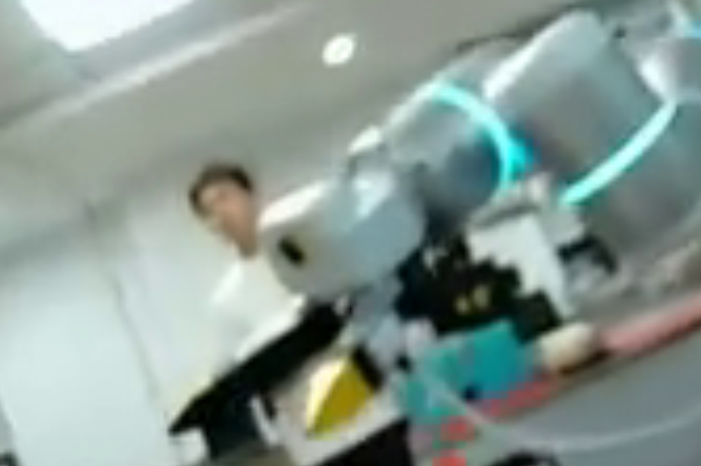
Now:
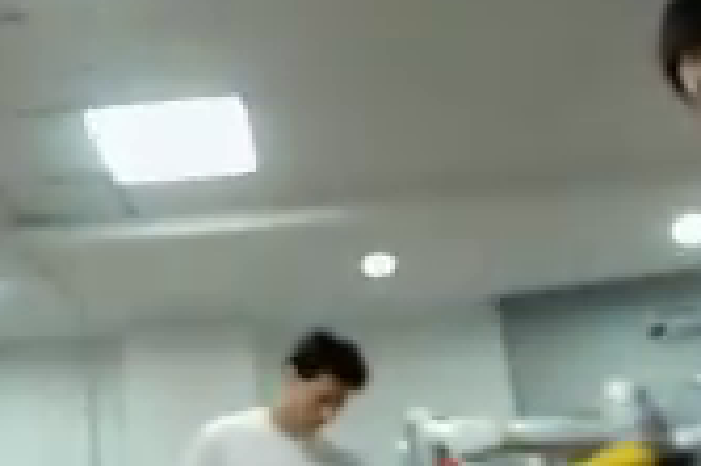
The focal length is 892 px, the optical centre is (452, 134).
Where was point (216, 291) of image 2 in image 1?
[193, 124]
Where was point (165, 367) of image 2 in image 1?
[167, 215]
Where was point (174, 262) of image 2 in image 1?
[146, 109]
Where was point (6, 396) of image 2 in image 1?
[30, 298]
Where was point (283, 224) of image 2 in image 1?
[238, 39]
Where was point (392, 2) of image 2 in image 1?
out of view
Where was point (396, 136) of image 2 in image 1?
out of view
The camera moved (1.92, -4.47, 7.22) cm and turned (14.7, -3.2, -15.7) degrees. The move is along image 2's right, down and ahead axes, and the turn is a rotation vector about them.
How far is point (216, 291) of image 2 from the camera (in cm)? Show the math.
In image 1: (193, 124)
Lens distortion: too large to triangulate
Depth ≈ 458.7 cm
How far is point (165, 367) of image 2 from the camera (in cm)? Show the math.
In image 1: (167, 215)
Lens distortion: too large to triangulate
Depth ≈ 484.3 cm
